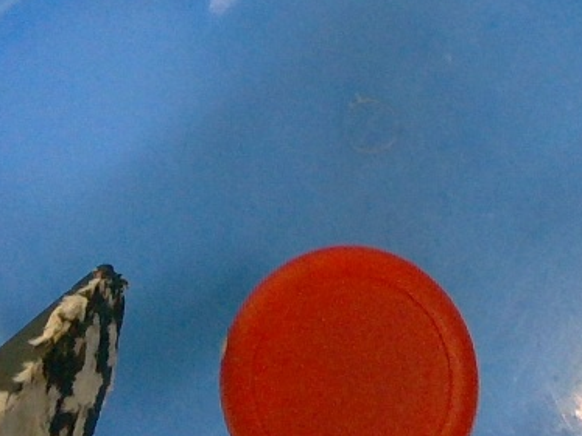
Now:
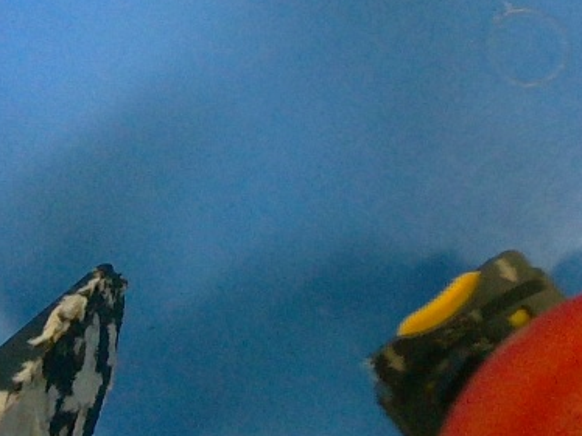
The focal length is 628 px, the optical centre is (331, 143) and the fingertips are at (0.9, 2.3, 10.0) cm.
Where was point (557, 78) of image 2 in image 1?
[390, 147]
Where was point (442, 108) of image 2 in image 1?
[310, 167]
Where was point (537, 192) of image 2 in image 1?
[374, 225]
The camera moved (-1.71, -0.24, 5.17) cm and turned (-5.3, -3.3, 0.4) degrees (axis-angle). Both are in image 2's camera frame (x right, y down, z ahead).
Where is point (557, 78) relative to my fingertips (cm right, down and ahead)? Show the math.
In image 1: (390, 147)
Lens distortion: small
Without the rotation = (390, 147) rotated by (5.3, 3.3, -0.4) degrees = (427, 88)
Shift in x = 427 - 557 = -130 px
Pixels from centre = 427 - 331 = 96 px
Depth = (focal length * move right - pixels from centre * move ahead) / shift = (628 * (-1.71) - 96 * 5.17) / (-130) = (-1073.88 - 496.32) / (-130) = -1570.2 / (-130) = 12.1 cm
Right of the camera = (x - centre x) * depth / focal length = (557 - 331) * 12.1 / 628 = 4.4 cm
Down from the camera = (y - centre y) * depth / focal length = (78 - 143) * 12.1 / 628 = -1.3 cm
Offset = (right, down, depth) - fingertips = (4.4, -1.3, 12.1) - (0.9, 2.3, 10.0) = (3.5, -3.6, 2.1) cm
Between the fingers? no
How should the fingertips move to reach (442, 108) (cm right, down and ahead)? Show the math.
In image 1: (310, 167)
Lens distortion: small
Without the rotation = (310, 167) rotated by (5.3, 3.3, -0.4) degrees = (346, 109)
Shift in x = 346 - 442 = -96 px
Pixels from centre = 346 - 331 = 15 px
Depth = (focal length * move right - pixels from centre * move ahead) / shift = (628 * (-1.71) - 15 * 5.17) / (-96) = (-1073.88 - 77.55) / (-96) = -1151.43 / (-96) = 12.0 cm
Right of the camera = (x - centre x) * depth / focal length = (442 - 331) * 12.0 / 628 = 2.1 cm
Down from the camera = (y - centre y) * depth / focal length = (108 - 143) * 12.0 / 628 = -0.7 cm
Offset = (right, down, depth) - fingertips = (2.1, -0.7, 12.0) - (0.9, 2.3, 10.0) = (1.2, -3.0, 2.0) cm
Between the fingers? no
